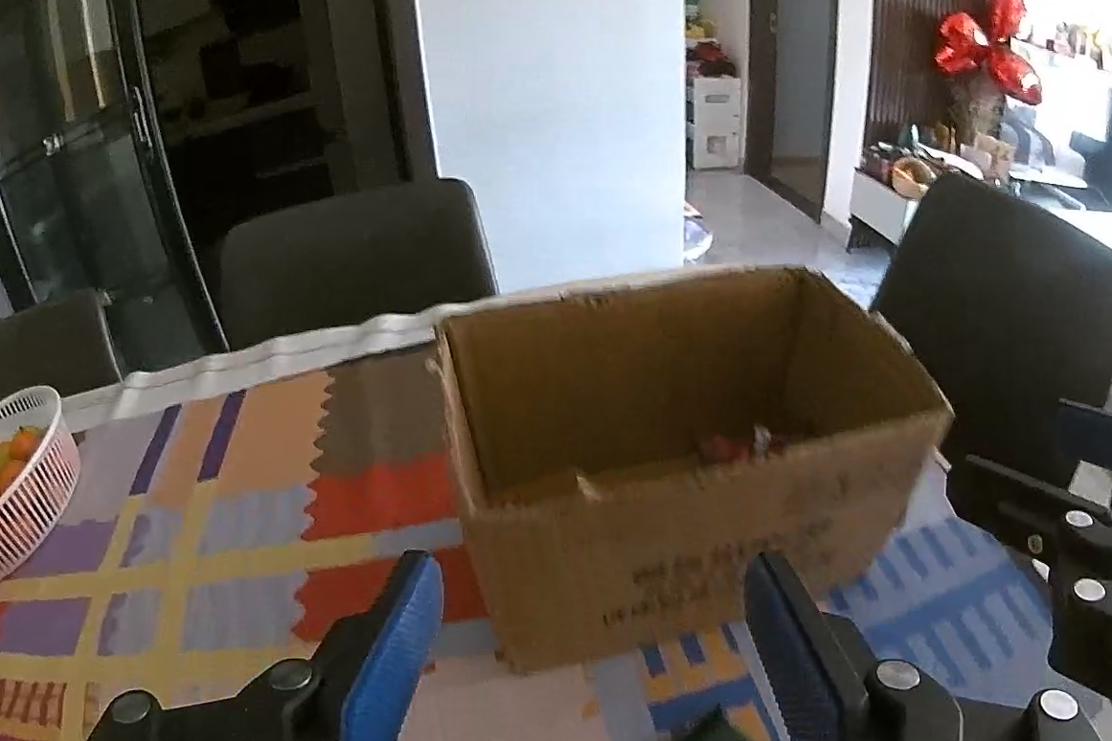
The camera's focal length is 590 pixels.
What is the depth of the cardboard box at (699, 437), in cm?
34.1
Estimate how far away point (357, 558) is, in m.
0.379
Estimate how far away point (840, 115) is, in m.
2.269
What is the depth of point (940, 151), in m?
2.001
